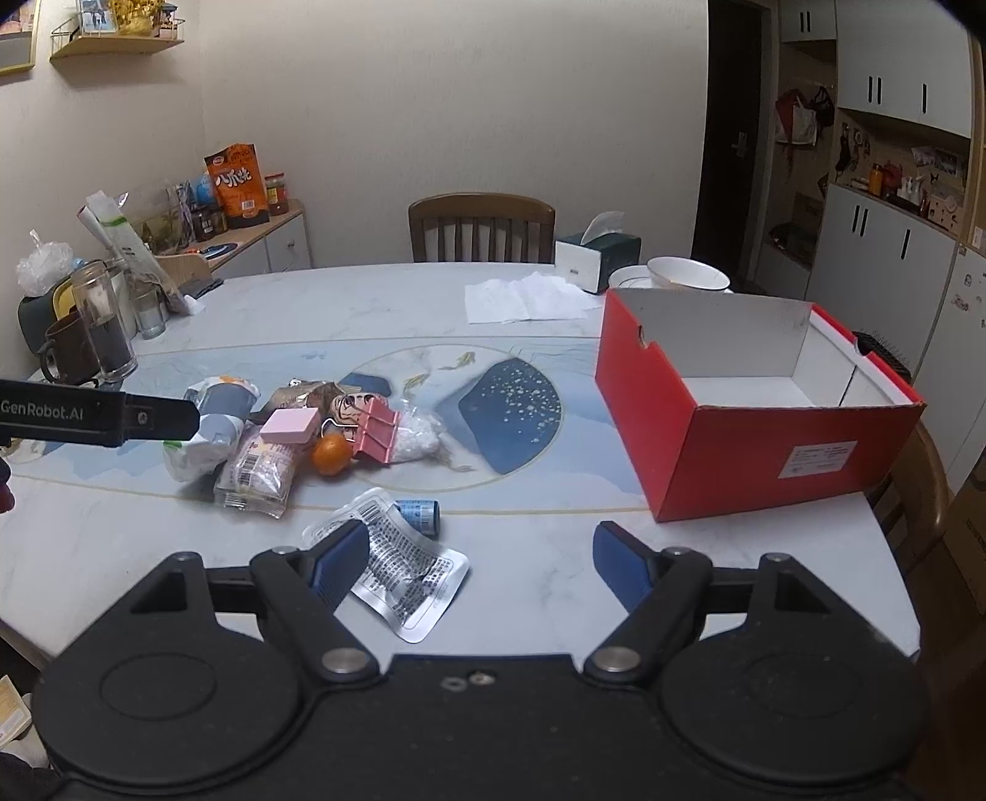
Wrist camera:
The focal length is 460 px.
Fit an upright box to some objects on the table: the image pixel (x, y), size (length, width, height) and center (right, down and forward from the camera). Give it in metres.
blue can: [423, 516]; [0.028, 0.018, 0.026]; [-0.053, 0.089, 0.318] m

